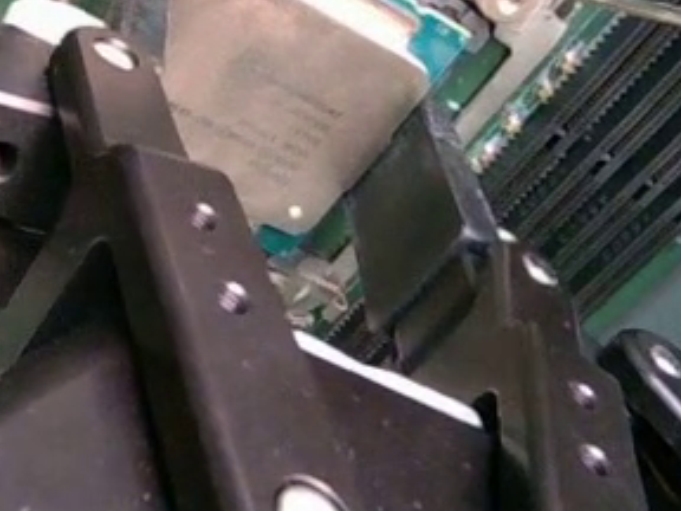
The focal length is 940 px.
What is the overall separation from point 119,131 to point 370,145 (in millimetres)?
67

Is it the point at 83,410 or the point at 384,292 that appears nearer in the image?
the point at 83,410

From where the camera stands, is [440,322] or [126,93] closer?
[126,93]

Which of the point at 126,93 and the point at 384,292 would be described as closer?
the point at 126,93

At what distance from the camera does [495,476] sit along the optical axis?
93mm

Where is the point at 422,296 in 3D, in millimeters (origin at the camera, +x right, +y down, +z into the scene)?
(10, 5, 127)

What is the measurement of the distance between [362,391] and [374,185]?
0.214 ft

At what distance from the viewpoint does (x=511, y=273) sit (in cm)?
11.8

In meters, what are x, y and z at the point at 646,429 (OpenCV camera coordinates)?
(0.035, 0.020, 0.119)

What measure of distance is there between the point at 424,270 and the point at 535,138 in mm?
47

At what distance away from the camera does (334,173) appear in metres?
0.156

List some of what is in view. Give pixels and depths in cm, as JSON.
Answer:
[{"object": "cpu", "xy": [299, 46], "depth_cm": 13.5}]

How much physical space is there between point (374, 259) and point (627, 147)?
0.054 metres

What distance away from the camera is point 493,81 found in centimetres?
15.7

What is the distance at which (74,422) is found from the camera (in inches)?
2.65

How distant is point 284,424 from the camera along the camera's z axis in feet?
0.232

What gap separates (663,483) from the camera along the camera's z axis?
11.7 cm

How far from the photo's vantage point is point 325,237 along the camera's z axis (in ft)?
0.571
